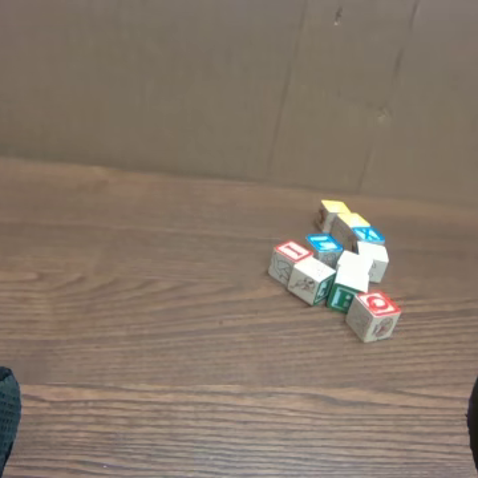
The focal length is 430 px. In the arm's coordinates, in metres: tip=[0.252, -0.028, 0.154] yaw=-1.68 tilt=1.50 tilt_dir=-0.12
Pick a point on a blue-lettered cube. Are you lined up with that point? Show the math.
Blue-lettered cube: at (325, 247)
Going straight down, the gripper lands: below the image
Offset right in the image: about 0.112 m
Offset up in the image: about 0.306 m
Image right, in the arm's axes = (cos(yaw), sin(yaw)) = (cos(-1.68), sin(-1.68)) = (-0.109, -0.994)
Image up, in the arm's axes = (-sin(yaw), cos(yaw)) = (0.994, -0.109)
Move = offset right * image right + offset up * image up = 0.112 * (-0.109, -0.994) + 0.306 * (0.994, -0.109) = (0.292, -0.145) m
Target = tip + move = (0.252, -0.028) + (0.292, -0.145) = (0.544, -0.173) m
Length of the move = sqrt(0.292^2 + (-0.145)^2) = 0.326 m
Lined up (within 0.02 m)? 0.326 >= 0.02, so no
